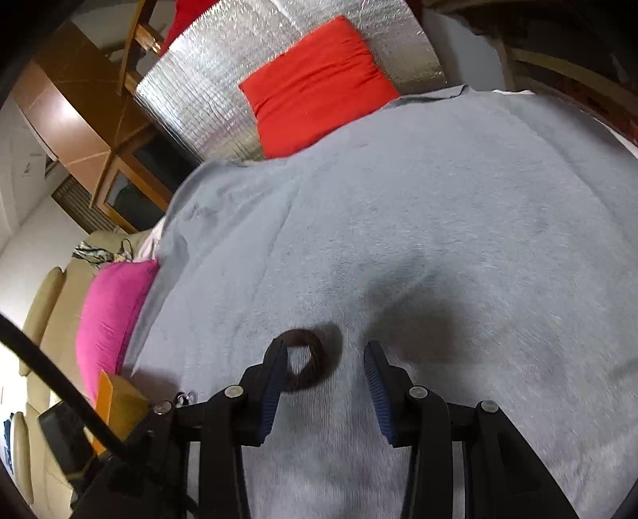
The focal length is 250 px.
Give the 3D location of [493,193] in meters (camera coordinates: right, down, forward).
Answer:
(0.135, -0.070, 0.152)

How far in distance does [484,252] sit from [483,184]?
0.241 feet

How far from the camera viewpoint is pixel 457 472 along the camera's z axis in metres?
0.079

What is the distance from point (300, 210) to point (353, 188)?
73 mm

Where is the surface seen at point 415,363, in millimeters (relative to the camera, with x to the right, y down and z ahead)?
(51, 46, 125)

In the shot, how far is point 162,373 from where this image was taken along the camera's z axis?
286mm

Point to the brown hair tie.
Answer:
(313, 365)

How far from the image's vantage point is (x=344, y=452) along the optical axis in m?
0.114

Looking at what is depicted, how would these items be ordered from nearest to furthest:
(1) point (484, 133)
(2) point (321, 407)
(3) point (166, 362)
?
(2) point (321, 407) < (1) point (484, 133) < (3) point (166, 362)

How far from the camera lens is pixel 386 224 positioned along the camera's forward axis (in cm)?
19.7

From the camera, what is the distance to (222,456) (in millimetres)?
50

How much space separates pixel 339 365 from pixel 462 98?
433mm

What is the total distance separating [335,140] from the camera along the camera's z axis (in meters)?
0.396

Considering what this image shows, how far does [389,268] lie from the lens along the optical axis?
17.0cm

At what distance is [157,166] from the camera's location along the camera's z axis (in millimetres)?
741

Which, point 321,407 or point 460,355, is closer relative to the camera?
point 460,355

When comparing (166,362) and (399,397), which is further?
(166,362)

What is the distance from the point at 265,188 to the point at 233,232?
3.98 inches
